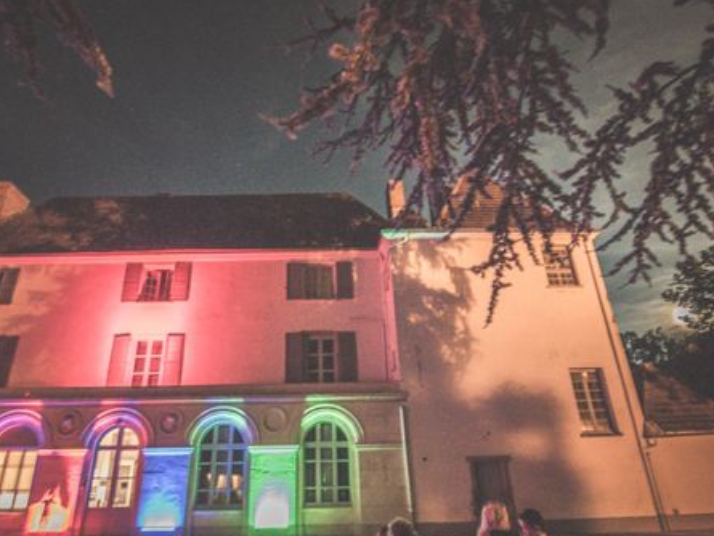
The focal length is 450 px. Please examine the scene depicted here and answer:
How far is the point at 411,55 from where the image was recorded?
3206 mm

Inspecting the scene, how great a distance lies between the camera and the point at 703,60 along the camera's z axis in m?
3.73

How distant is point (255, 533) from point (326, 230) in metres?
10.7

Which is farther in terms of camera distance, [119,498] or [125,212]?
[125,212]

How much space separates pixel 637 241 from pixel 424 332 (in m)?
10.6

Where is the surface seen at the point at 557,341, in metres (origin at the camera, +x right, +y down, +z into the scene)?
(6.29, 2.33, 14.77)

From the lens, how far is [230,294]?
1565 cm

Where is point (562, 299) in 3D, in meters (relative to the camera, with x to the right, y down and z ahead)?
(6.64, 1.04, 15.27)

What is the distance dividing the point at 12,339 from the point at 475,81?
1701 centimetres

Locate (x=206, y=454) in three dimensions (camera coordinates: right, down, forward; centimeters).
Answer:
(-455, 562, 1318)

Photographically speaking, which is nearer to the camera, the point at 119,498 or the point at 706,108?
the point at 706,108

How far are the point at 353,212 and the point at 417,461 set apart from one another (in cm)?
1030

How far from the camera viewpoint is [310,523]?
1239 cm

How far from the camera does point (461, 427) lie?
44.6 feet

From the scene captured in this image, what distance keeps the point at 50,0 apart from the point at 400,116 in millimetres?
2472

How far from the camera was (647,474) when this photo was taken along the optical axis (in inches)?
531

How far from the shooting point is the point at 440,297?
590 inches

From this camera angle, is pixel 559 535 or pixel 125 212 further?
pixel 125 212

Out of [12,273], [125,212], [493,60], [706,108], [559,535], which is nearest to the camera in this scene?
[493,60]

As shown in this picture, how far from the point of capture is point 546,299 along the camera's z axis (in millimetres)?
15208

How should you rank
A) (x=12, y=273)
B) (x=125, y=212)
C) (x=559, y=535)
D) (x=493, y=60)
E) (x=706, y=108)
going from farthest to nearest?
(x=125, y=212) → (x=12, y=273) → (x=559, y=535) → (x=706, y=108) → (x=493, y=60)

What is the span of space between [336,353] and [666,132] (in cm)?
1230

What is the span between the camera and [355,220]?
18.7 meters
